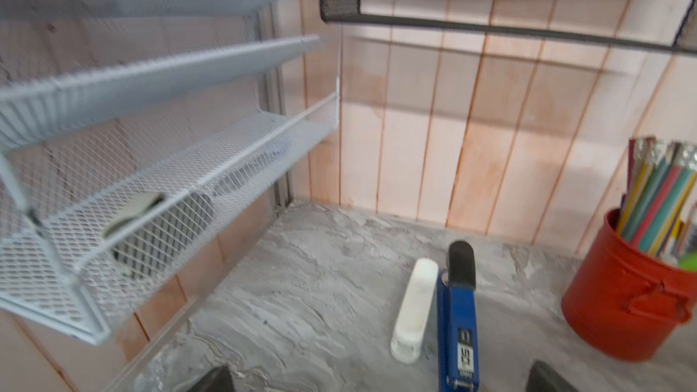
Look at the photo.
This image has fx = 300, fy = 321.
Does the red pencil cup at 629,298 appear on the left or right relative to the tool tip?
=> Right
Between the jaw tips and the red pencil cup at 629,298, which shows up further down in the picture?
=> The jaw tips
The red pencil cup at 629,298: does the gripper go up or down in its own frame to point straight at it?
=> Down
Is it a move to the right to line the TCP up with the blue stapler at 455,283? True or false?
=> True
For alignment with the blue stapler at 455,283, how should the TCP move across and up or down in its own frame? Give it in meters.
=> Right by 0.076 m; down by 0.110 m
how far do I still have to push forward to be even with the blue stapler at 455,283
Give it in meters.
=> 0.169 m
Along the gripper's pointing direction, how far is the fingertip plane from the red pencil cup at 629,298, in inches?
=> 5.5 in
